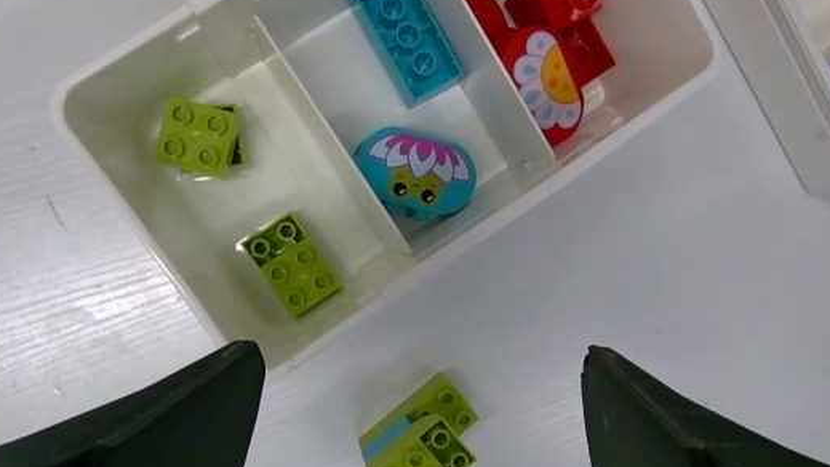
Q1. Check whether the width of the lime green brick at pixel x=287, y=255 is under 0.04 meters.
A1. yes

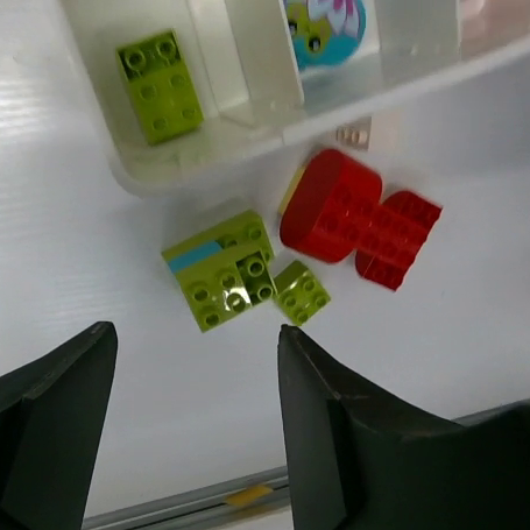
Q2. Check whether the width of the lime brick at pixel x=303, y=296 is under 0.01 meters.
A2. no

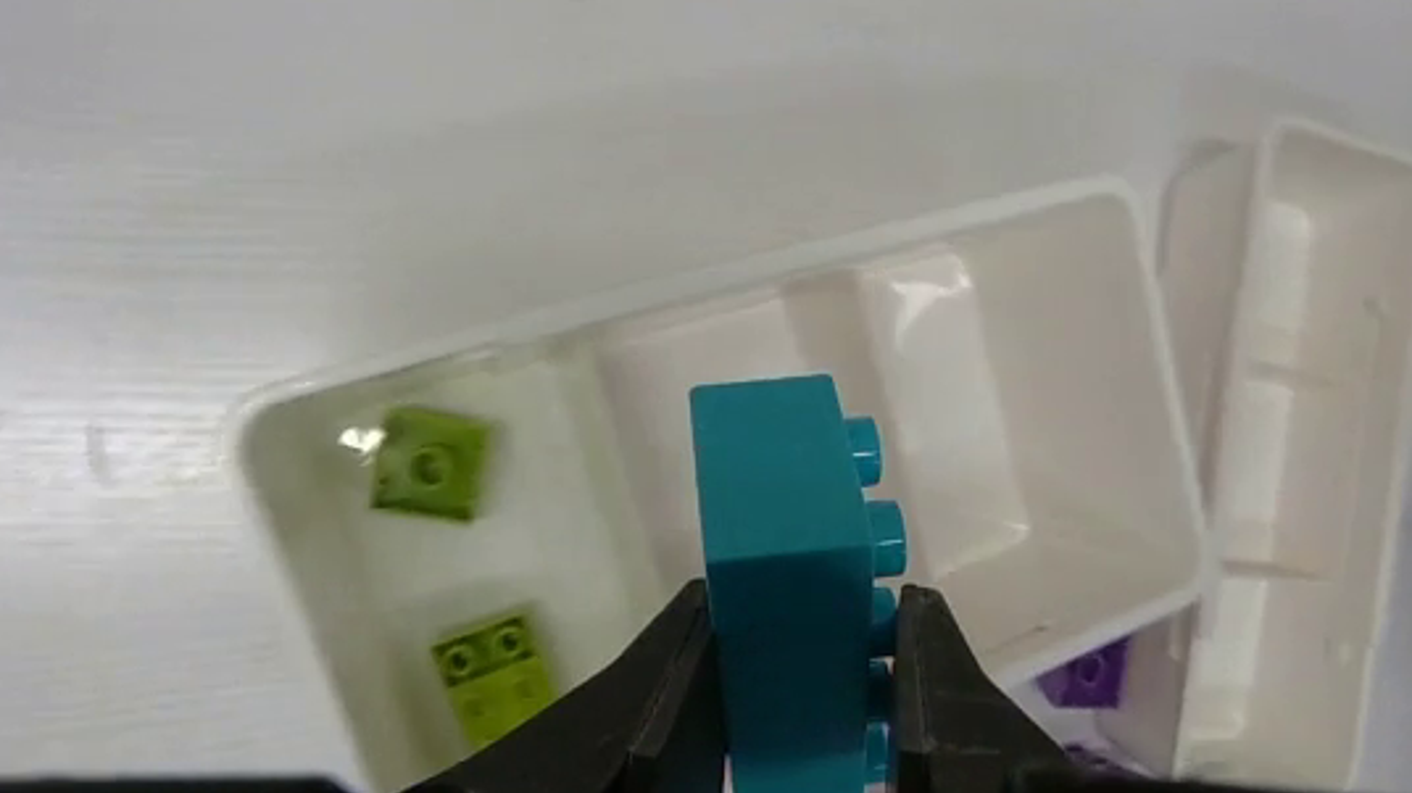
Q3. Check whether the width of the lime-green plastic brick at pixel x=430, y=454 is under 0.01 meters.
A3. no

